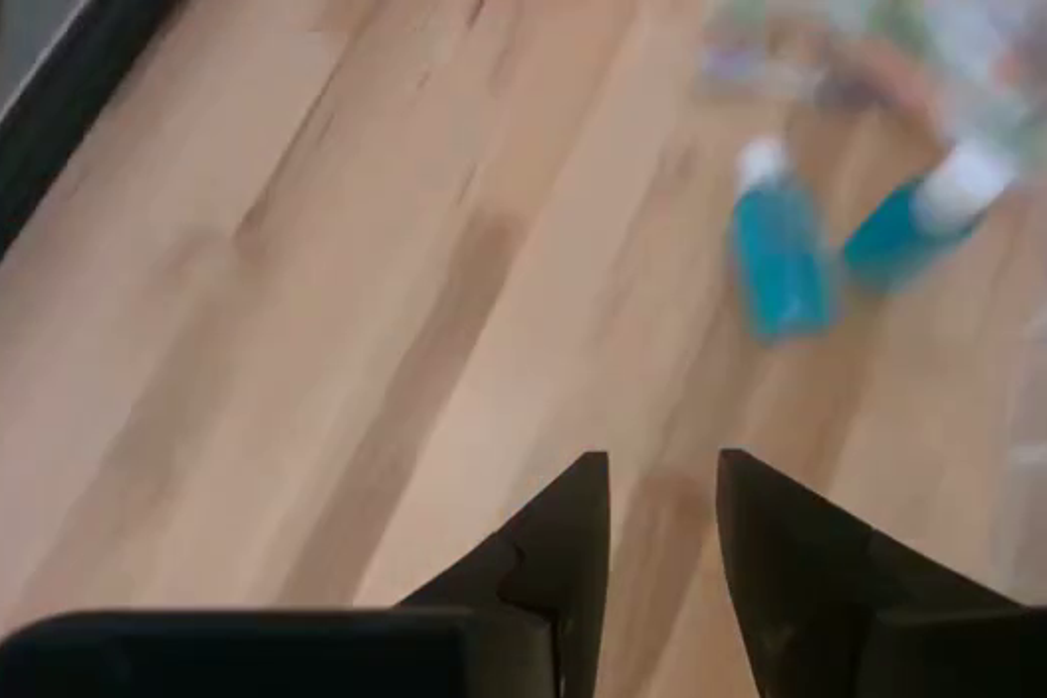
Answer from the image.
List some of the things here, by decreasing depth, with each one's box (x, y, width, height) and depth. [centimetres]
- blue bottle: [732, 137, 105, 204]; 29.2 cm
- blue bottle: [843, 141, 172, 152]; 24.5 cm

